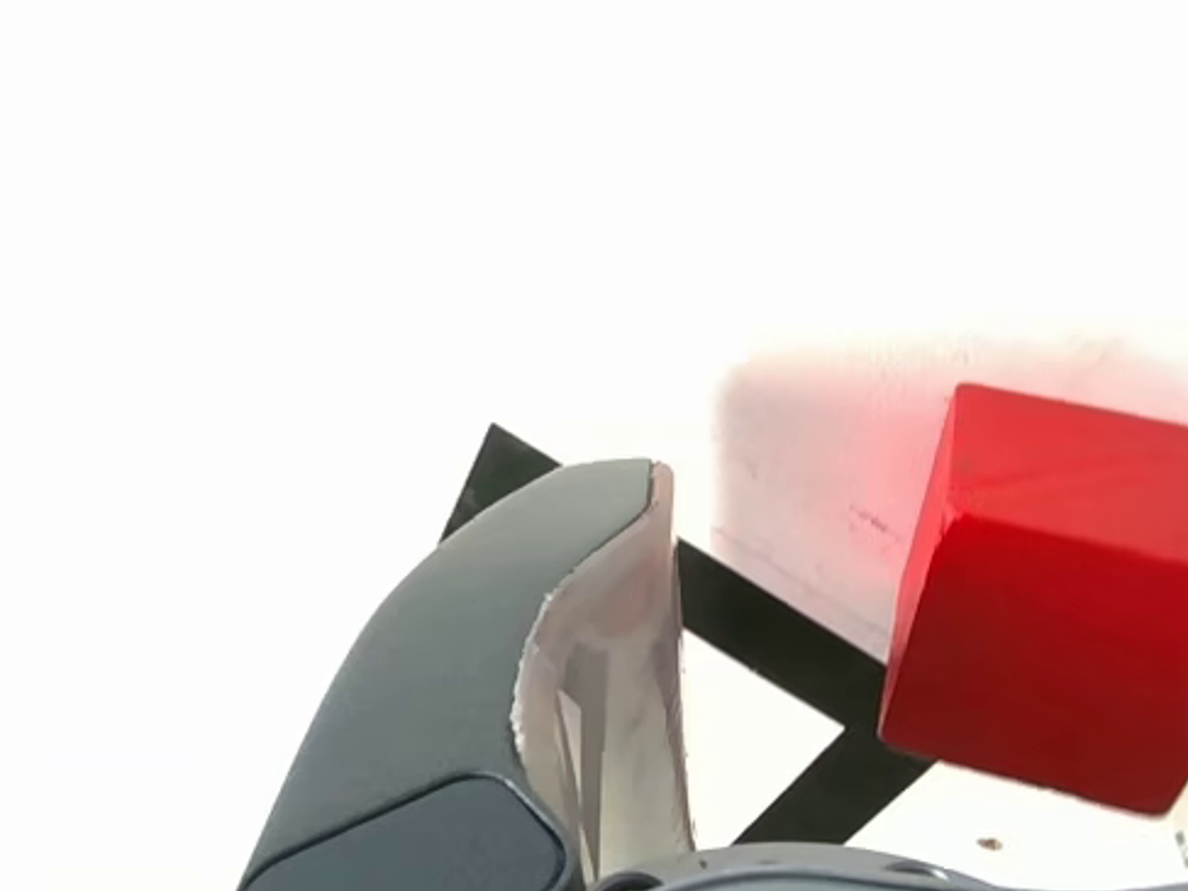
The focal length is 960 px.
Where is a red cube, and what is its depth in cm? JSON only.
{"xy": [1096, 591], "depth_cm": 10.7}
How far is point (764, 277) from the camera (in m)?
0.145
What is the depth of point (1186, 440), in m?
0.131
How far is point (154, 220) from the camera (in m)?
0.172
